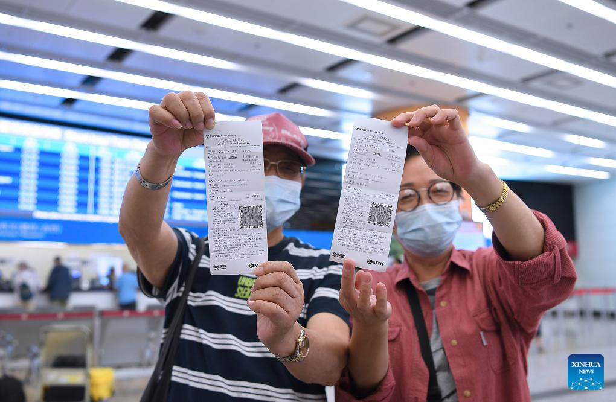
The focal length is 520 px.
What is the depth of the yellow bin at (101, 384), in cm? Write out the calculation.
Edge pixels: (98, 366), (98, 401)
Actual span: about 31.7 cm
Span in the image = 401 - 366 = 35 px
Depth = focal length * actual span / span in the image = 520 * 31.7 / 35 = 471.0 cm
